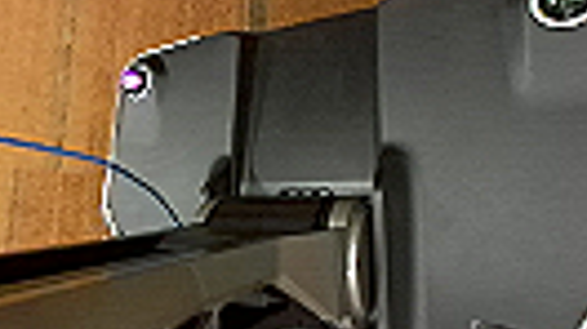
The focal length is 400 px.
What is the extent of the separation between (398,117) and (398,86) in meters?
0.03

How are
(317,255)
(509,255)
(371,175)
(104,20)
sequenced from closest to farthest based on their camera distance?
1. (317,255)
2. (509,255)
3. (371,175)
4. (104,20)

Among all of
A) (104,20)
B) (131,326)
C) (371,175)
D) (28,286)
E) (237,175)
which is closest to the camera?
(28,286)

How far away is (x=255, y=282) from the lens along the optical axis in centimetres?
24.7

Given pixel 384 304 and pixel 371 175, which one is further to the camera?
pixel 371 175

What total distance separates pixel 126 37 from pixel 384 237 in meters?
0.88

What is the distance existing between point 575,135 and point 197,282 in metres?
0.34

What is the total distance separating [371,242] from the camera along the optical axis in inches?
14.73

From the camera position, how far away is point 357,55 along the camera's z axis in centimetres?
49.1

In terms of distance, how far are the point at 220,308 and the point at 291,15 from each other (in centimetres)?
67.4

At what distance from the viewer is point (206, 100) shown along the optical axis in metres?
0.54

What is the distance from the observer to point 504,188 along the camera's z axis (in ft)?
1.23

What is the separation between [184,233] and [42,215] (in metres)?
1.03

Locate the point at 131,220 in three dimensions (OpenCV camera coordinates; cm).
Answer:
(-22.9, 7.8, 56.2)

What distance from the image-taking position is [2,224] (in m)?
1.20

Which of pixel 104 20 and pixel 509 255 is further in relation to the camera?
pixel 104 20

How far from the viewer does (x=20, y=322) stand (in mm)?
133

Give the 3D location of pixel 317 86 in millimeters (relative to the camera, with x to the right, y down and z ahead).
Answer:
(31, -99, 507)

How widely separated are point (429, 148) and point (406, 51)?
0.11m

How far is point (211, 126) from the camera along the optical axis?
1.721 feet

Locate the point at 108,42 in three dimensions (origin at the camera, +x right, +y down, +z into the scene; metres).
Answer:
(-0.474, -0.315, 1.014)

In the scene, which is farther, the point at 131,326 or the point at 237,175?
the point at 237,175

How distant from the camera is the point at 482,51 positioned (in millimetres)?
399
